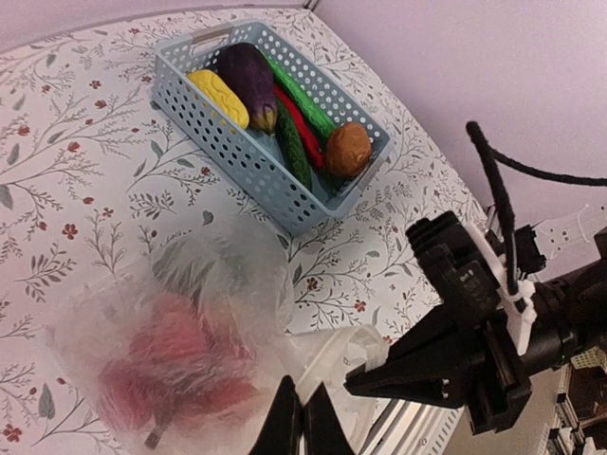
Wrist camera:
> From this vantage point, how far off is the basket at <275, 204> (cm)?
37.0
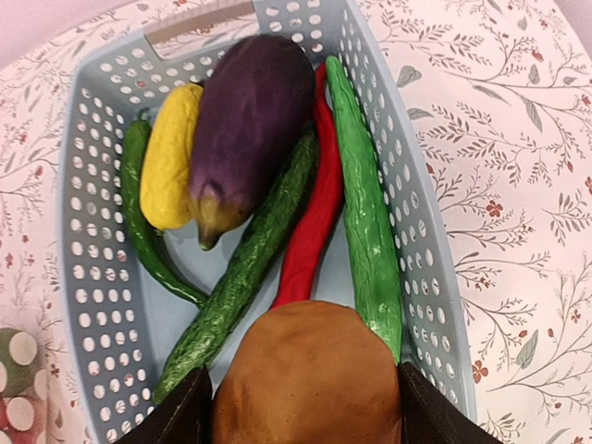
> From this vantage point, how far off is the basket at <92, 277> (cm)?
17.0
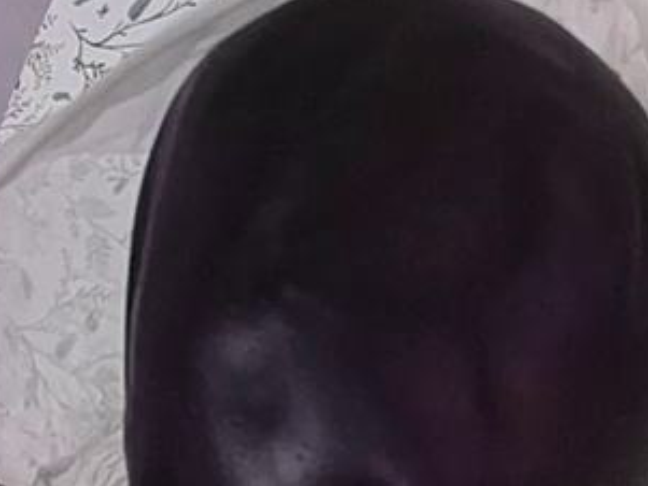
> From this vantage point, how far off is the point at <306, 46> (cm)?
7.4
